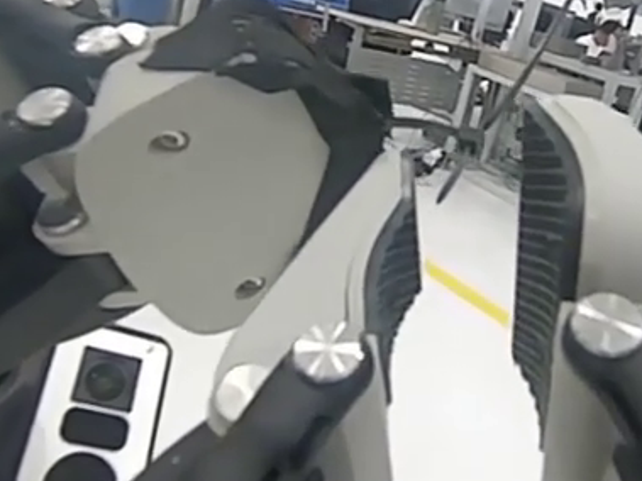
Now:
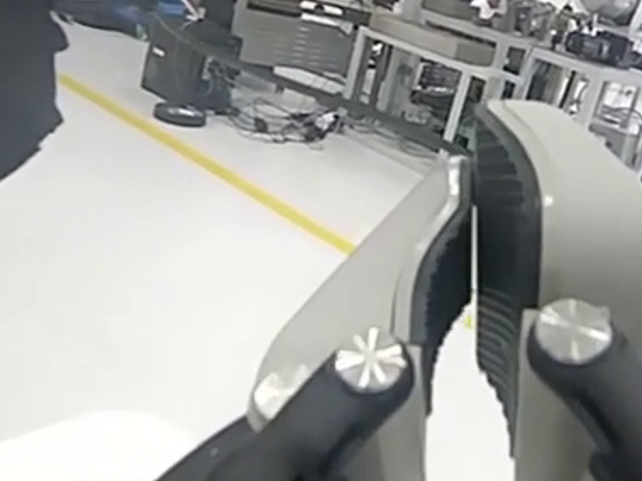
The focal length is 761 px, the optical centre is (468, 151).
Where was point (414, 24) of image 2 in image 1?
[521, 62]
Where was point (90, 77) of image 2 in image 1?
hidden
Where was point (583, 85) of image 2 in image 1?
out of view
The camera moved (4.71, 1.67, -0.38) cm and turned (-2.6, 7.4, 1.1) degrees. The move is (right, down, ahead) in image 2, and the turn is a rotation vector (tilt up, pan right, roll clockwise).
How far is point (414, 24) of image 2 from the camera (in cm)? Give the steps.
Match in image 1: (521, 62)
Lens distortion: small
Without the rotation = (521, 62) rotated by (2.6, -7.4, -1.1) degrees = (421, 27)
Parallax in x = 421 - 414 = 7 px, too small to triangulate
Depth ≈ 417.3 cm
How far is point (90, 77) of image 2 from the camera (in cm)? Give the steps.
Match in image 1: hidden, so can't triangulate
Depth ≈ 398.9 cm
